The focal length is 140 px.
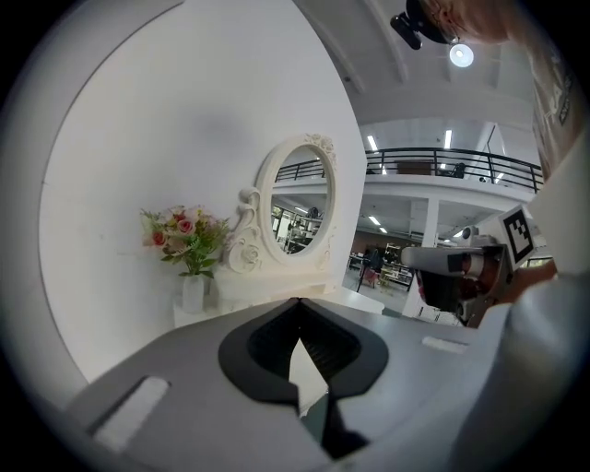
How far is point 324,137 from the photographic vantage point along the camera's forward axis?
0.624 meters

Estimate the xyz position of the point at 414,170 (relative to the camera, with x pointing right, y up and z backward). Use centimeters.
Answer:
(267.9, 146.1, -241.9)

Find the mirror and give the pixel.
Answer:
(300,207)

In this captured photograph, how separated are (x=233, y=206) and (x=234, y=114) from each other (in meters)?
0.343

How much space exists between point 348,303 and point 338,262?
45.8 centimetres

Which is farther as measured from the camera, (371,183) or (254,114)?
(371,183)

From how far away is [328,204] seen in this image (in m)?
0.850

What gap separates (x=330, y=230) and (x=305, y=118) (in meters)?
0.653

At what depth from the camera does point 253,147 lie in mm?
471

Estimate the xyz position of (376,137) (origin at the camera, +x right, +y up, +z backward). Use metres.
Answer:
(2.787, 3.347, -3.841)

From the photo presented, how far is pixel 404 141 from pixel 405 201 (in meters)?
2.605

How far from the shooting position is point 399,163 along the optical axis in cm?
272.7

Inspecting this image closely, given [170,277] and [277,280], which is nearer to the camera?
[170,277]

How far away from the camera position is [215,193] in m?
0.415

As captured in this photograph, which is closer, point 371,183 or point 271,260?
point 271,260

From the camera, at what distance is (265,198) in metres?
0.494

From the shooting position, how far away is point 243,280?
47.3cm

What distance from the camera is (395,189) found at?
101.62 inches
